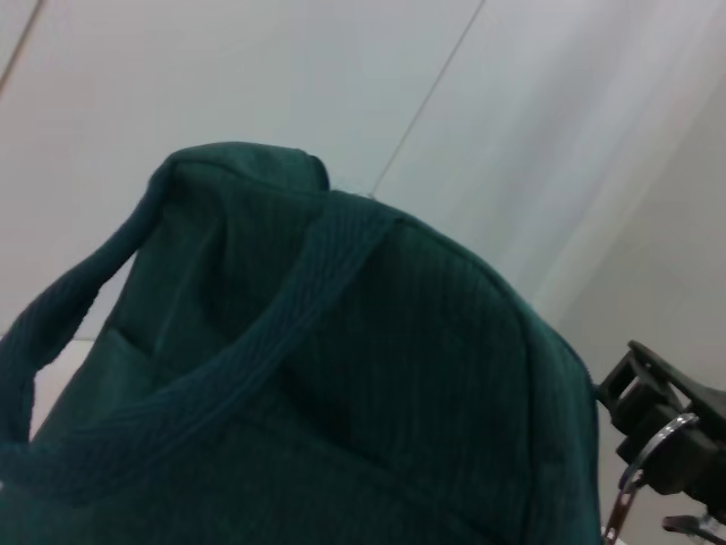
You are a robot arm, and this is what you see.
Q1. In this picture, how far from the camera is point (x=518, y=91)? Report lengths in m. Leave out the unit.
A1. 0.80

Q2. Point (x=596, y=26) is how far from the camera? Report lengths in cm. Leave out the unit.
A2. 87

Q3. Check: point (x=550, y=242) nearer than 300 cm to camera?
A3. yes

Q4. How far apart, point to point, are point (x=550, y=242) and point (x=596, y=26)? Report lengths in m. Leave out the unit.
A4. 0.44

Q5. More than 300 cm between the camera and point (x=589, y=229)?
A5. no

